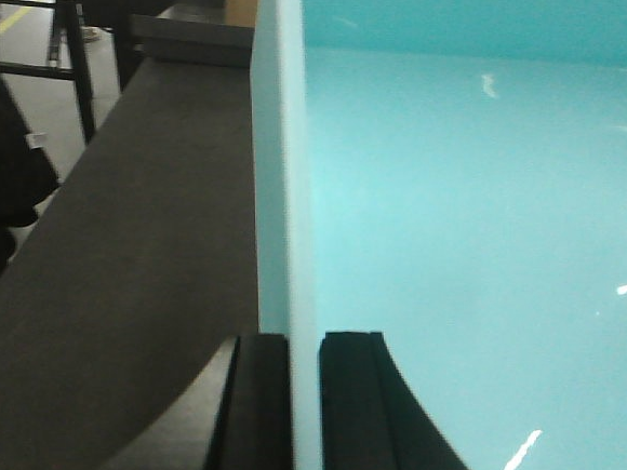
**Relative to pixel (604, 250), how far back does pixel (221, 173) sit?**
Estimated 54.5 cm.

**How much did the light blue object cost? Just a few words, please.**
Can't tell from the photo.

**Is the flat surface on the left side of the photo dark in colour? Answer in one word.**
Yes

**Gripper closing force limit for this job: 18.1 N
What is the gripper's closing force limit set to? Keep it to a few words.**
18.1 N

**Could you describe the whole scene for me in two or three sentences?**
A large, smooth light blue surface with a raised edge fills the right side of the view, with a few bright glints on it. To the left is a flat dark grey surface, and two dark gripper tips reach in from the bottom. In the upper left background there are dark frame-like parts and a pale floor with a bit of yellow.

